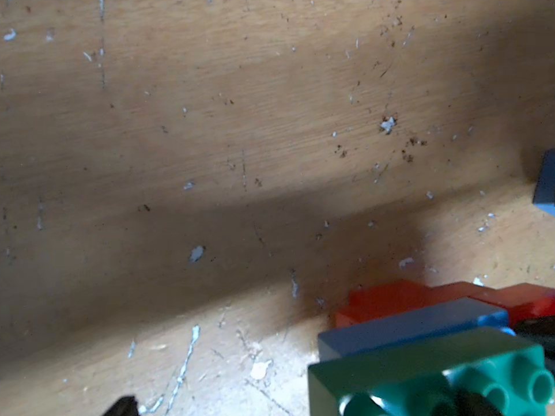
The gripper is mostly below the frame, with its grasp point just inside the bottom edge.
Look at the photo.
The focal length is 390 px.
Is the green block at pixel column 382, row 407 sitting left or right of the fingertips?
Right
